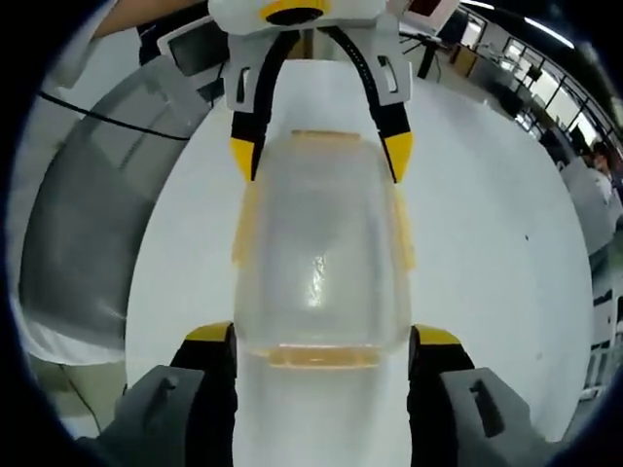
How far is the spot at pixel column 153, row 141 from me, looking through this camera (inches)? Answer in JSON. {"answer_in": 8.8}
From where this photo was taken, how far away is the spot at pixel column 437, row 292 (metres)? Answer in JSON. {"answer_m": 0.189}
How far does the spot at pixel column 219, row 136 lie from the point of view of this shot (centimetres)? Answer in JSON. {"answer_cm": 27.1}
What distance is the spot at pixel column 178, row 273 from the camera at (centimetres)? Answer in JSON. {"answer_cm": 18.6}
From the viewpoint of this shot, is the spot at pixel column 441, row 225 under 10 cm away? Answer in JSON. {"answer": false}
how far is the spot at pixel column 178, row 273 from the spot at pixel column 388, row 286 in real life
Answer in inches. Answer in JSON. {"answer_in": 8.5}
